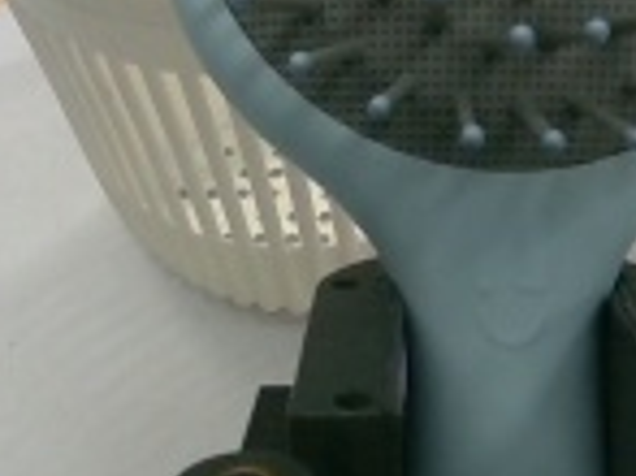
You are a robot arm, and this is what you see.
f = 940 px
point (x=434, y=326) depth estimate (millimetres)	90
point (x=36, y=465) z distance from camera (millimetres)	226
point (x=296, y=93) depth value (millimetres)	88
